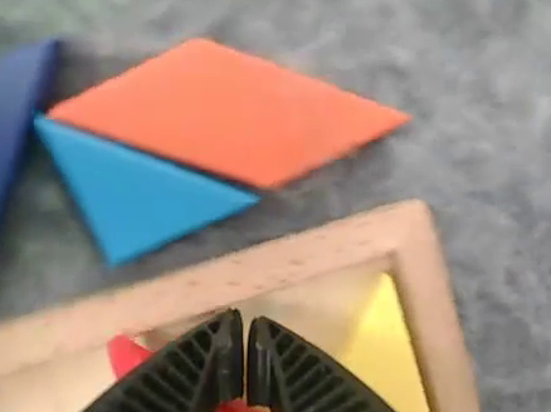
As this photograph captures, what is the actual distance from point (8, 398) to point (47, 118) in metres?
0.065

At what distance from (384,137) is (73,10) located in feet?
0.256

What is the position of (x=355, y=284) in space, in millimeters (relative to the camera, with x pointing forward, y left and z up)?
(138, -20, -19)

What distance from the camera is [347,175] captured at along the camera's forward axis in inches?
5.56

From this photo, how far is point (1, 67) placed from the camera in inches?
4.87

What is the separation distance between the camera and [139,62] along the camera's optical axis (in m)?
0.134

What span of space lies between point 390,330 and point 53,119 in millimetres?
91

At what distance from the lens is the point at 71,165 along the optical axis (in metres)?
0.125

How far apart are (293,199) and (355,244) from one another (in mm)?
19

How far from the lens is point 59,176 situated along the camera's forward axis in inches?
5.22

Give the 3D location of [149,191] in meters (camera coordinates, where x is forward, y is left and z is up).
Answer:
(0.128, 0.028, 0.003)

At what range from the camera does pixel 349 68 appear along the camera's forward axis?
14.1 centimetres

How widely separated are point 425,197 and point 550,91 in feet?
0.139

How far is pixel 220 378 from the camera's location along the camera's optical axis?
11.3 centimetres

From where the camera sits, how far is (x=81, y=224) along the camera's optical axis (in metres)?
0.134

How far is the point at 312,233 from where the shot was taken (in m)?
0.133

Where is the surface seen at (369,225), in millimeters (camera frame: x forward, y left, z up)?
(134, -22, -5)

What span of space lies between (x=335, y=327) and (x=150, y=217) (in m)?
0.052
